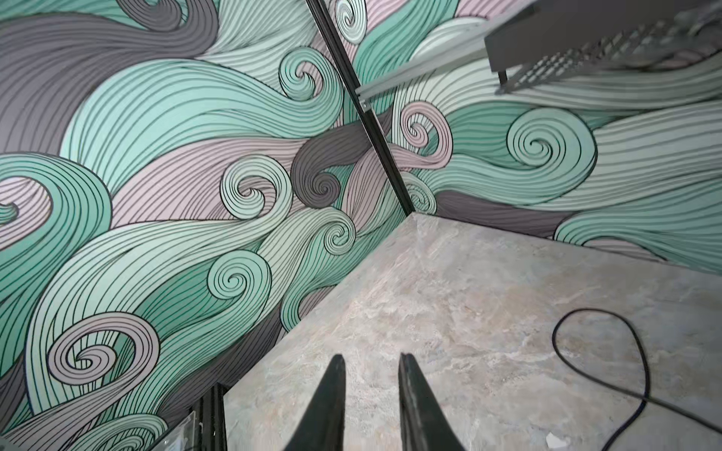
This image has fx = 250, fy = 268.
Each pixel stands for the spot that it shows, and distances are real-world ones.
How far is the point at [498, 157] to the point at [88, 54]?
approx 0.804 meters

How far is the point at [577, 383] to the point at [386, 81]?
approx 0.622 meters

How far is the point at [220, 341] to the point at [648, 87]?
approx 0.932 meters

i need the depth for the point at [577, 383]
Roughly 0.333 meters from the viewpoint.

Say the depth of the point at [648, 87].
The depth is 0.318 meters.

